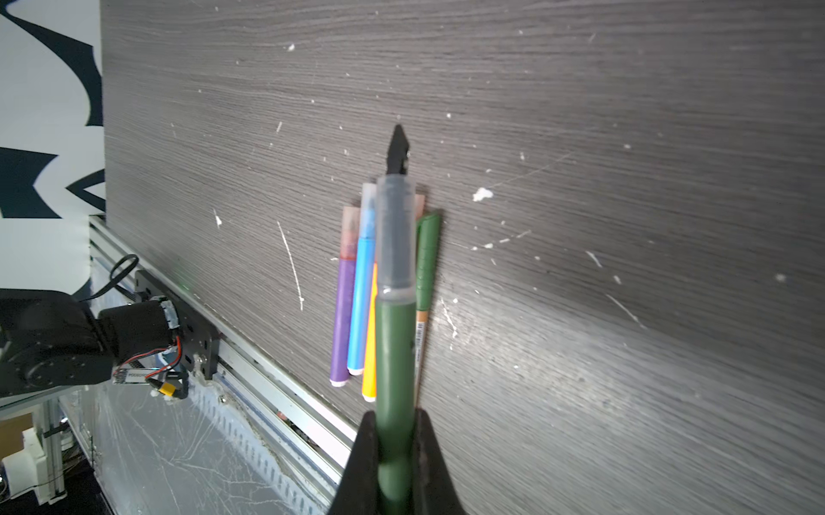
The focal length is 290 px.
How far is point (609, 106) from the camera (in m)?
0.14
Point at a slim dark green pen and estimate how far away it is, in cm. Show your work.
Location: (393, 438)
Endpoints: (375, 319), (415, 319)
Size in pixels = 415 - 375 = 40 px
True size ≈ 1.1 cm
Depth = focal length × true size / size in pixels = 290 × 1.1 / 40 = 8.0 cm
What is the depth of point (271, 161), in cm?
26.0
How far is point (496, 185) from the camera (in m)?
0.17
